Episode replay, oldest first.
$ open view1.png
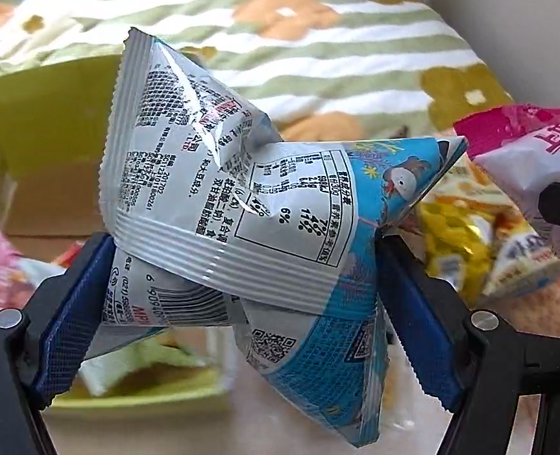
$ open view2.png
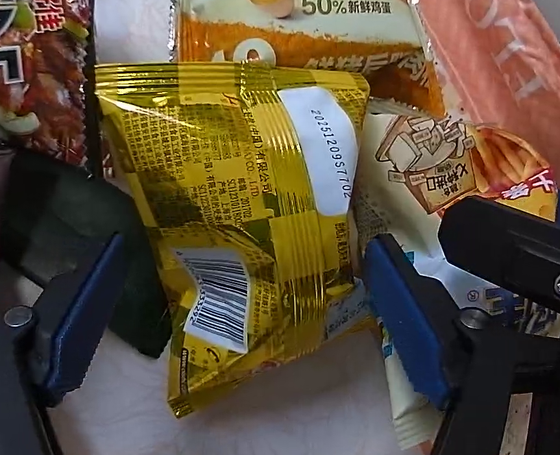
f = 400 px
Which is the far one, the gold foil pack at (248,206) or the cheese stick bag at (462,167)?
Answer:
cheese stick bag
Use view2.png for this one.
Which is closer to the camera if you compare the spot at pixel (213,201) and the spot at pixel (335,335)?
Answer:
spot at pixel (213,201)
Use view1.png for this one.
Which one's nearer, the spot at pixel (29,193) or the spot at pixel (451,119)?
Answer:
spot at pixel (29,193)
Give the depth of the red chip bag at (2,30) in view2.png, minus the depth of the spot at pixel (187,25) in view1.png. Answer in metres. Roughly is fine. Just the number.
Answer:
-0.82
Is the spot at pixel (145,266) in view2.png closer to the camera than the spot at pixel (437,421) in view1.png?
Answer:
Yes
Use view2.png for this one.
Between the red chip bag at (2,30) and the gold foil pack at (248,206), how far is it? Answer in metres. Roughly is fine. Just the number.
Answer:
0.08
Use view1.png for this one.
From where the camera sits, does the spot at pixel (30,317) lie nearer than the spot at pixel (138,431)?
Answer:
Yes
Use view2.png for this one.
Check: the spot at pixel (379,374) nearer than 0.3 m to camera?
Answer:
Yes
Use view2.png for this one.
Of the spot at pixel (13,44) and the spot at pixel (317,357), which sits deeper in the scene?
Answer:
spot at pixel (317,357)
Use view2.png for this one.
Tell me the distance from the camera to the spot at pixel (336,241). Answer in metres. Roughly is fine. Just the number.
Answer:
0.10
